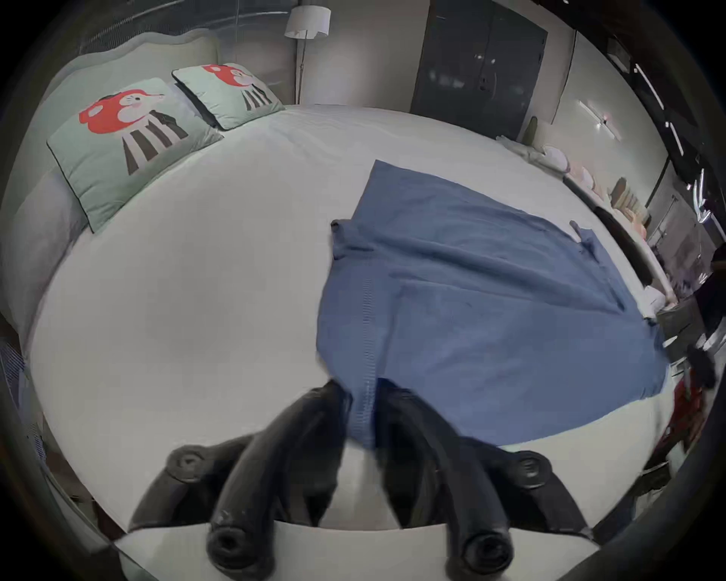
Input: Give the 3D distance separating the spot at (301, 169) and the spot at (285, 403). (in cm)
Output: 29.6cm
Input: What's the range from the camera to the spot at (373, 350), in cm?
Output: 14.3cm
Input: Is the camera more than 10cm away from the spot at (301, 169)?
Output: Yes
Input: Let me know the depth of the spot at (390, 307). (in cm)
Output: 16.6cm
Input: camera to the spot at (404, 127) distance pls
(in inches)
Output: 21.8in
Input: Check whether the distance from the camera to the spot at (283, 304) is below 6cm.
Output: No
